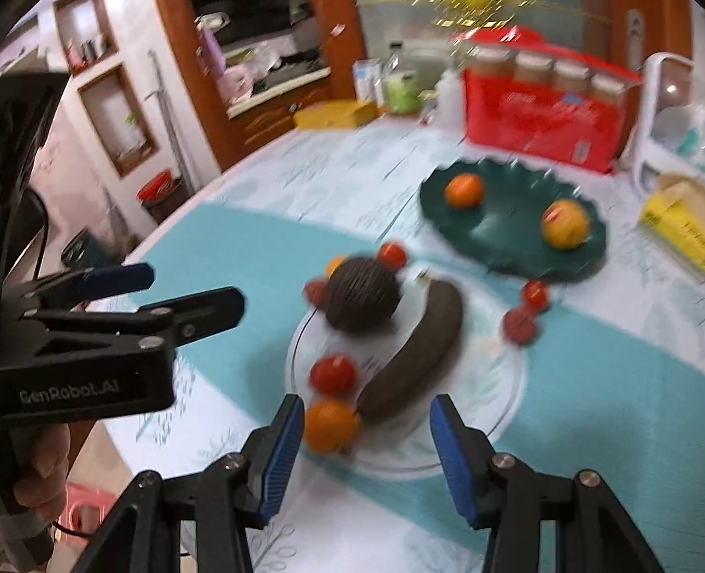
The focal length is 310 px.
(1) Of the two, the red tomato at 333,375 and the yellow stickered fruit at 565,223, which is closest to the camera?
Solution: The red tomato
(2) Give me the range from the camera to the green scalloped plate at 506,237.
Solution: 308 mm
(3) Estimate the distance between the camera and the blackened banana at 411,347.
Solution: 215 mm
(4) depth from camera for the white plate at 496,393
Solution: 205 mm
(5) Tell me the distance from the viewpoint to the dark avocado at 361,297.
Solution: 231 mm
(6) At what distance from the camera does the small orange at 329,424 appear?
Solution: 182 mm
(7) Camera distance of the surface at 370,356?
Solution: 250 mm
